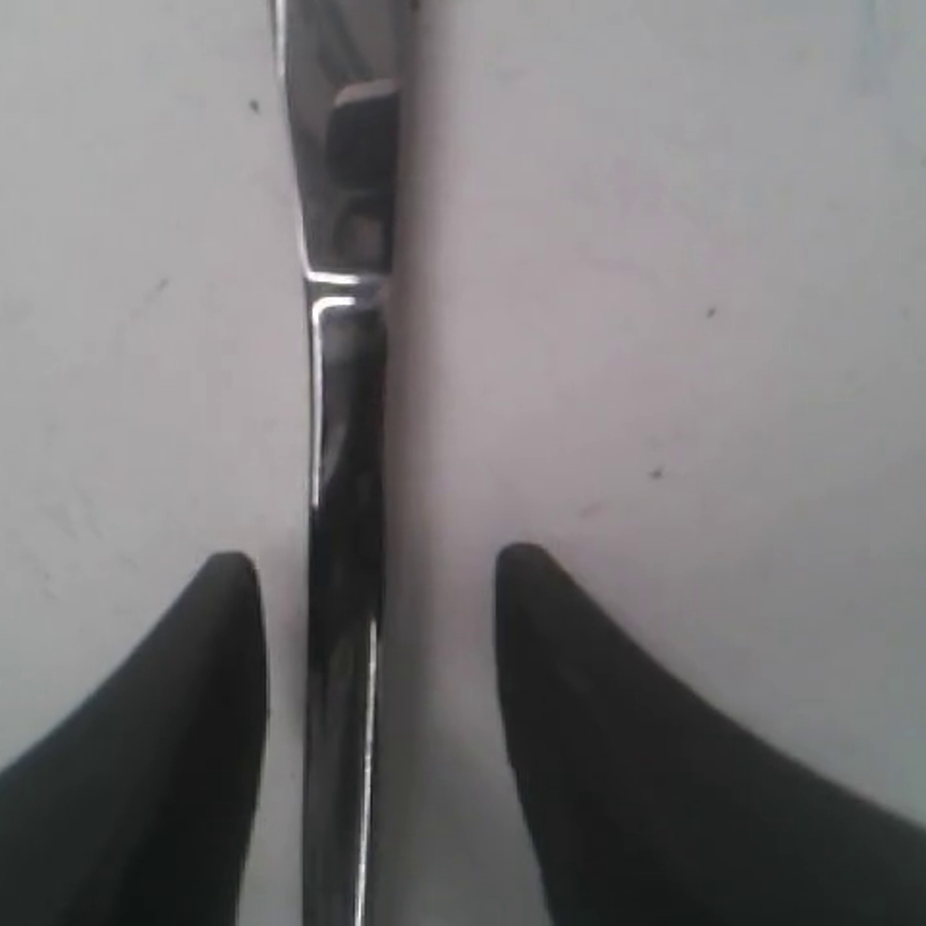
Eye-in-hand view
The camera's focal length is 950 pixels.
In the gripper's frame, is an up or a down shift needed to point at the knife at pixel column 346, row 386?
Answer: up
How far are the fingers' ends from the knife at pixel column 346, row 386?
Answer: 1.4in
